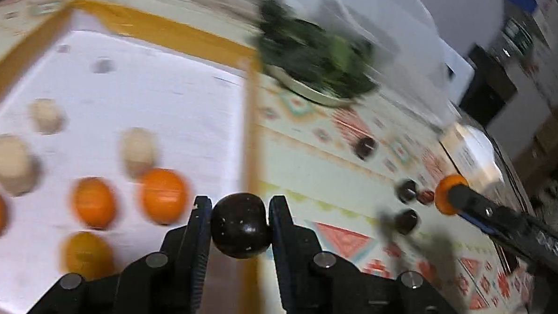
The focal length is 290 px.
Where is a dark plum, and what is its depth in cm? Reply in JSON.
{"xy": [239, 224], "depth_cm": 10.8}
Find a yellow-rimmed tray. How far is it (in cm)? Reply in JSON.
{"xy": [251, 141], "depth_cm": 24.3}
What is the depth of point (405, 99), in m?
0.493
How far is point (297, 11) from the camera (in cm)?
55.0
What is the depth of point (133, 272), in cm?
7.2
